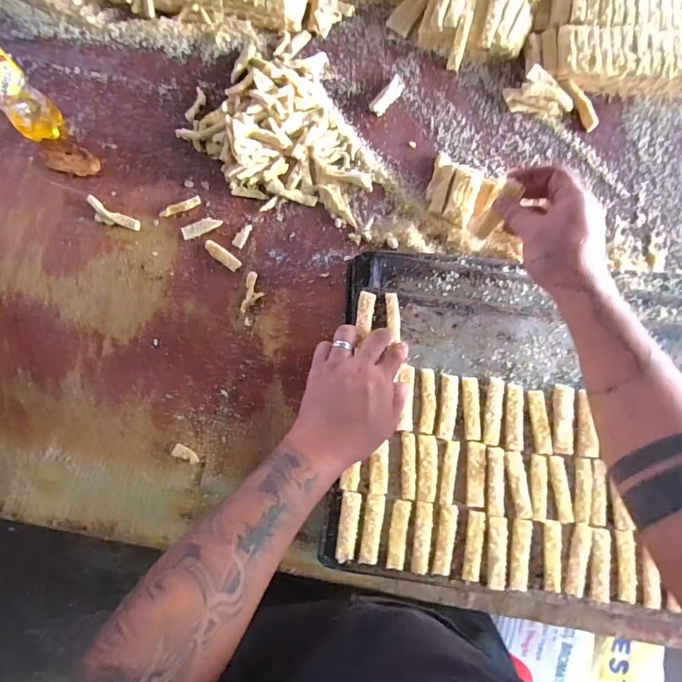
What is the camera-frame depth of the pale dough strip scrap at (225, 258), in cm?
58.3
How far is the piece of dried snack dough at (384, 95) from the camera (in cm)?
61.2
